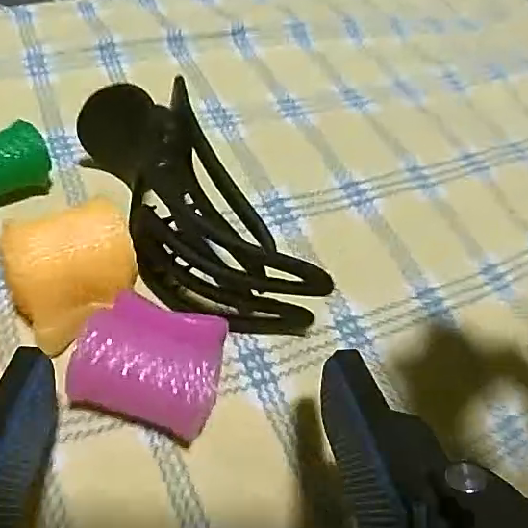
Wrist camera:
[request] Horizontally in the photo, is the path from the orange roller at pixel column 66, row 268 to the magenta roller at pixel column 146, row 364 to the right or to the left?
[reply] right
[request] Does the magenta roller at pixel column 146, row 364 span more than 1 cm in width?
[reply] yes
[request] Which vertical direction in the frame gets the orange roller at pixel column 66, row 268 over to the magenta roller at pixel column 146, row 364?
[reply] down
